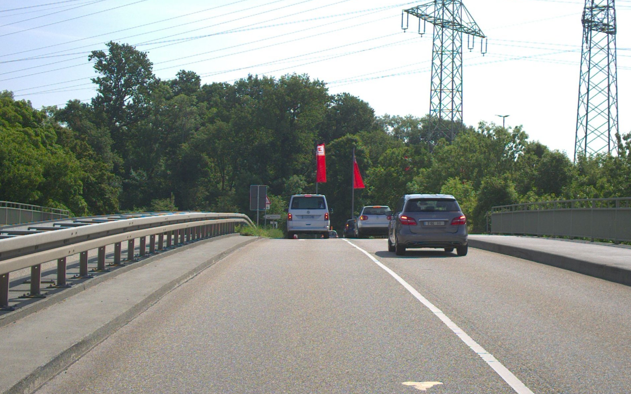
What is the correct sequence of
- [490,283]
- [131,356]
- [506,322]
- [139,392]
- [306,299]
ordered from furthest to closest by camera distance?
1. [490,283]
2. [306,299]
3. [506,322]
4. [131,356]
5. [139,392]

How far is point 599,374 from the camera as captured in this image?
9.11 metres

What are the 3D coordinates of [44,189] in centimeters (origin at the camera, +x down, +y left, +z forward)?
(-41, 1415, 5946)

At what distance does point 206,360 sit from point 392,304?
541 cm

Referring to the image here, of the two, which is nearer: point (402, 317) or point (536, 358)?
point (536, 358)

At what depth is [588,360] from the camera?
9836 mm

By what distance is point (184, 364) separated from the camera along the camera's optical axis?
9449 mm

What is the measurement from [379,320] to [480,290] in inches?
174

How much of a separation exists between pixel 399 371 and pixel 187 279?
8.27 meters

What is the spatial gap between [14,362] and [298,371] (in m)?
2.20

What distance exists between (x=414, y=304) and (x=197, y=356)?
521 cm

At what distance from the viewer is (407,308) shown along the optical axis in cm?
1407

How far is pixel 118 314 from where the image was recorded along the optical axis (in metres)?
11.8

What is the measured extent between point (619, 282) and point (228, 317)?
828 centimetres

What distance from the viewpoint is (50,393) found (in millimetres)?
7975

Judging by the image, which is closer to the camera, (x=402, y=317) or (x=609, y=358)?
(x=609, y=358)

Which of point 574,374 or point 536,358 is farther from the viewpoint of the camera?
point 536,358

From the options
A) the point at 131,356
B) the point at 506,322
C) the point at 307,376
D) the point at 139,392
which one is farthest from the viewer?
the point at 506,322

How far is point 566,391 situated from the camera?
8343 millimetres

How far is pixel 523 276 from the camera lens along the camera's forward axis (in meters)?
20.0

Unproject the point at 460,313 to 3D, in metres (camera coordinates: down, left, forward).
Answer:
(1.38, -1.73, 13.56)

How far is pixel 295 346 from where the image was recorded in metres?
10.6

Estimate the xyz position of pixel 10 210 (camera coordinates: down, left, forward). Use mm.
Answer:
(613, 13921, 51910)
